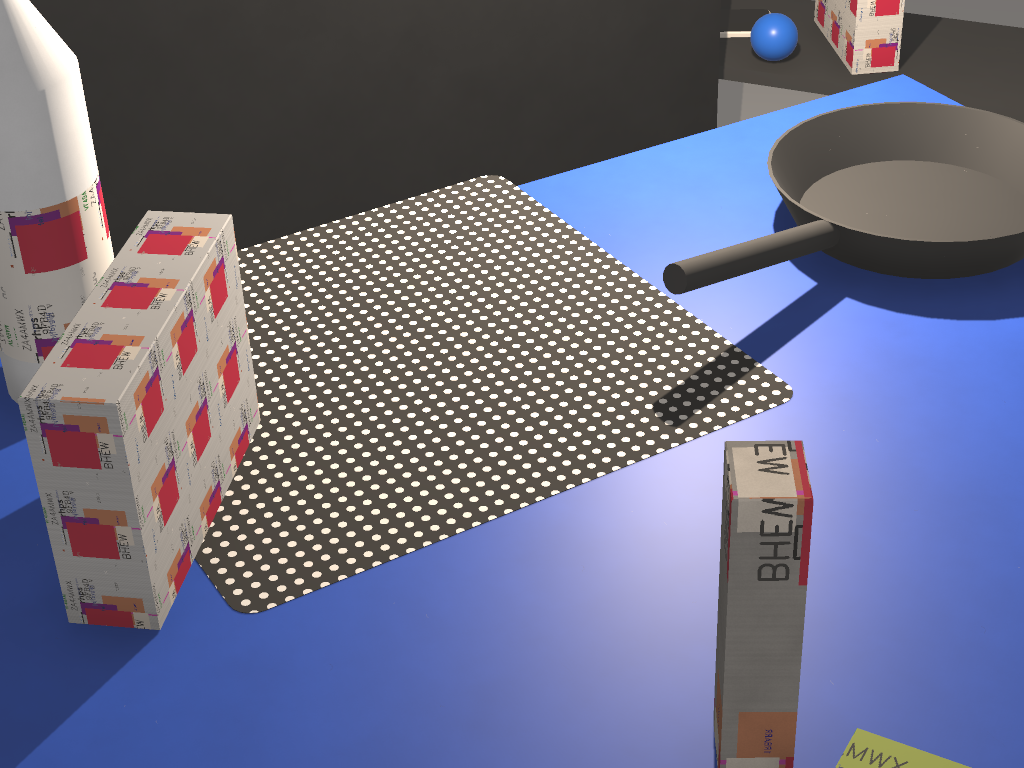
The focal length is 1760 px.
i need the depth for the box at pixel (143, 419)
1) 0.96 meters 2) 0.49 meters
1) 0.96 meters
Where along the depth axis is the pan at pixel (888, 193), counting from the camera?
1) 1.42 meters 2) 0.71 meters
1) 1.42 meters
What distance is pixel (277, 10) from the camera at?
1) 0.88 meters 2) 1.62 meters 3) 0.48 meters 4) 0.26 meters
2) 1.62 meters
